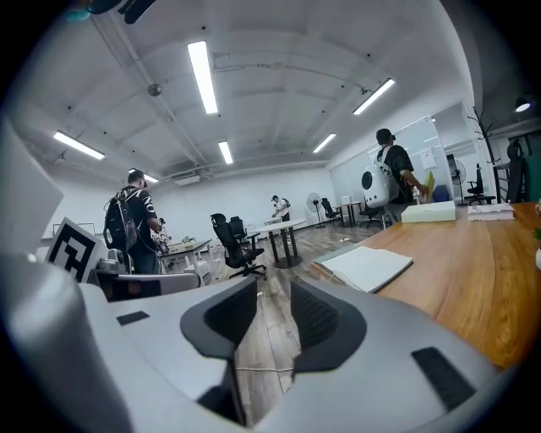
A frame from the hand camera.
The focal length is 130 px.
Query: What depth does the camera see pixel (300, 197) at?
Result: Roughly 5.22 metres.
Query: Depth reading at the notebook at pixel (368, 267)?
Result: Roughly 0.30 metres.
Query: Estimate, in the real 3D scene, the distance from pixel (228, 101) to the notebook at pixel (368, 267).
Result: Roughly 3.67 metres.
